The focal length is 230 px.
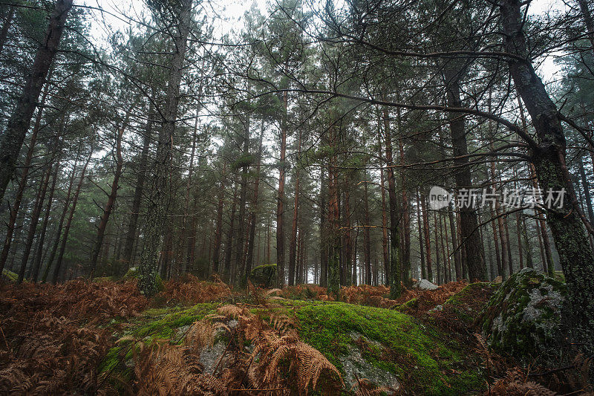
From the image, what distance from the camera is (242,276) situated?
14758 mm

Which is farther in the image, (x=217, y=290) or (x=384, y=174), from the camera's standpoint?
(x=384, y=174)

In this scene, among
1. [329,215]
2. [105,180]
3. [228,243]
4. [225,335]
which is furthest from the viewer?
[105,180]

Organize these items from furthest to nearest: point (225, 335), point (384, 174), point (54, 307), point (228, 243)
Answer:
point (228, 243) > point (384, 174) > point (54, 307) > point (225, 335)

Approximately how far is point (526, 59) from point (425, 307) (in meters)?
4.25

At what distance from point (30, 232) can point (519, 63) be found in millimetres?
19740

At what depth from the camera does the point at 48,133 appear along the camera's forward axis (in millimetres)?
12508

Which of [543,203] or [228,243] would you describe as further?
[228,243]

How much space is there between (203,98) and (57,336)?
22.2ft

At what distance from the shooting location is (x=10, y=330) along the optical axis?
274cm

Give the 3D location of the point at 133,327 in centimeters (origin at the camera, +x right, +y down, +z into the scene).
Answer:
(-193, 153, 266)

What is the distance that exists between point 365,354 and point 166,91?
8716 mm

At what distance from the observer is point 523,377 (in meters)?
1.88

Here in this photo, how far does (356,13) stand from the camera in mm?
2301

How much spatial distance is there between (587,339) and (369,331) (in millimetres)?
2016

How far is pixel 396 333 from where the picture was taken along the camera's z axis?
2752mm

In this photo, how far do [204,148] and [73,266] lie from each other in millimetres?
26236

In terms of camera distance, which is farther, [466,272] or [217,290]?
[466,272]

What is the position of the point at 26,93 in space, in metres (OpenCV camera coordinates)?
(-5.87, -2.26, 4.89)

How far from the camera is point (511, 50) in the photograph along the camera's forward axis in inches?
116

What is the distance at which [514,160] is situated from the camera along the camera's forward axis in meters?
2.51

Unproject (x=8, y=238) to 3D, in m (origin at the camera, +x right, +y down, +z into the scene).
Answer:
(-9.93, 1.41, 7.77)

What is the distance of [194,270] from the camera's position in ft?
51.5
